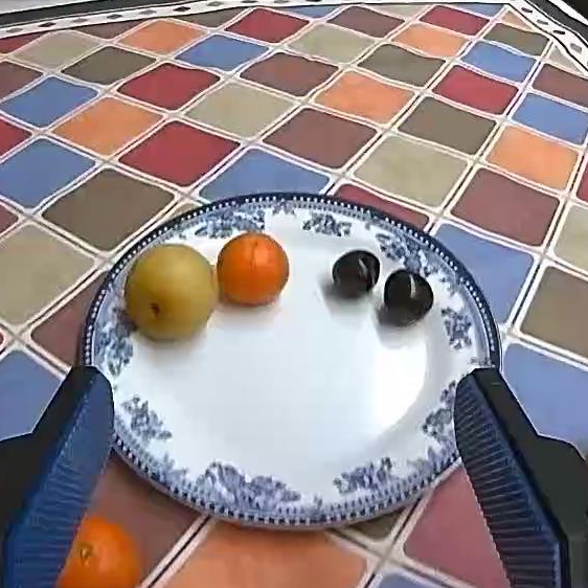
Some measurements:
From this view, does the yellow pear appear narrower than 6.5 centimetres? True or false? -> true
The blue-and-white plate at pixel (187, 472) is the goal: which vertical direction on screen gets the yellow pear there? -> down
Which direction must the blue-and-white plate at pixel (187, 472) be moved, horizontally, to be centred in the photograph? -> right
